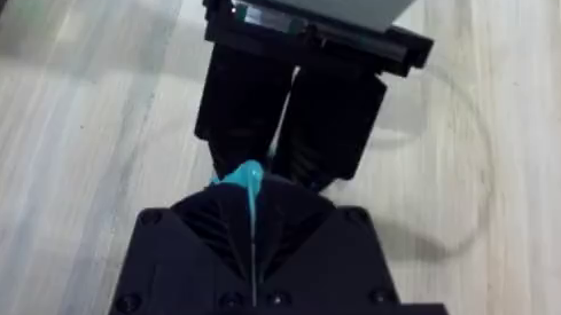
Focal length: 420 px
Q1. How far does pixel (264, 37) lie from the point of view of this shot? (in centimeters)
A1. 17.9 cm

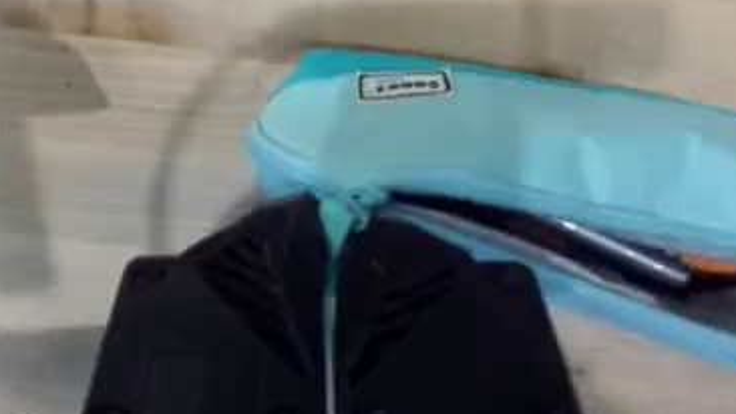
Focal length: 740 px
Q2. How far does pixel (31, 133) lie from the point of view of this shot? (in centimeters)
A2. 31.6 cm

